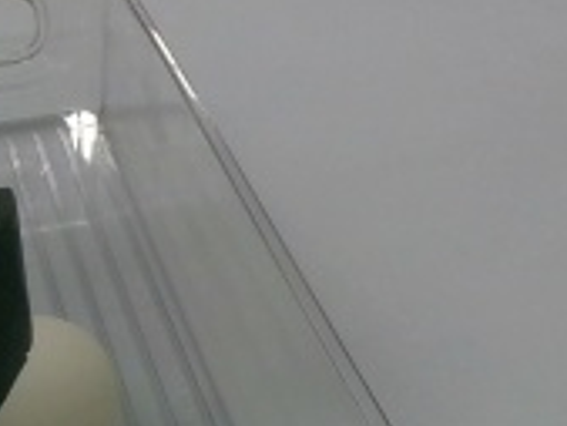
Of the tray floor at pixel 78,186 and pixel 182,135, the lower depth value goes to pixel 182,135.
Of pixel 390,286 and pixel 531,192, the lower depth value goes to pixel 390,286.
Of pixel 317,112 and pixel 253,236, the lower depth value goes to pixel 253,236.
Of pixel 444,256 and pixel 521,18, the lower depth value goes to pixel 444,256.
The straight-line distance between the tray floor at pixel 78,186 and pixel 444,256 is 5.4 inches.
